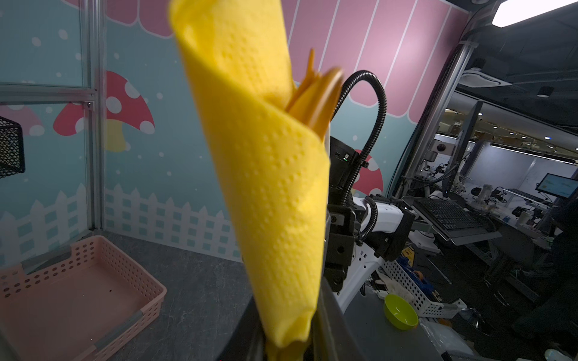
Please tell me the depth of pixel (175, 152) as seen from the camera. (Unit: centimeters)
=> 67.4 centimeters.
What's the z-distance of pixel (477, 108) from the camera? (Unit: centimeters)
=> 52.8 centimeters.
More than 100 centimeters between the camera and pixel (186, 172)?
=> No.
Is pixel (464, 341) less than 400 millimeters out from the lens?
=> No.
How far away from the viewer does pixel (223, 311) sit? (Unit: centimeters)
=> 57.6 centimeters.
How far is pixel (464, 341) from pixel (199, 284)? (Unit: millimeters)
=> 909 millimeters.
